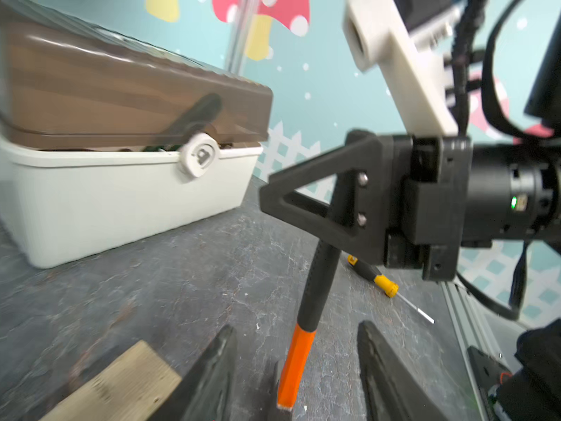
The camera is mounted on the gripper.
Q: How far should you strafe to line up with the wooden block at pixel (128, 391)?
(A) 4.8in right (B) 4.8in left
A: B
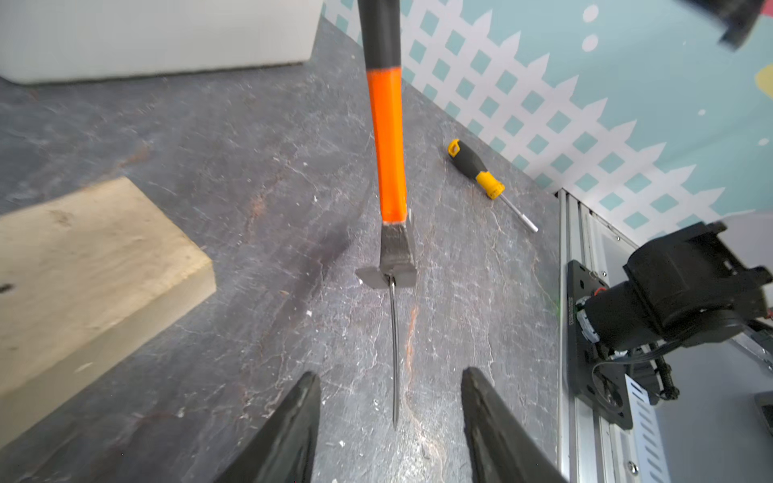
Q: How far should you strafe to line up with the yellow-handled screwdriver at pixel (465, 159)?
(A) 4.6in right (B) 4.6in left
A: A
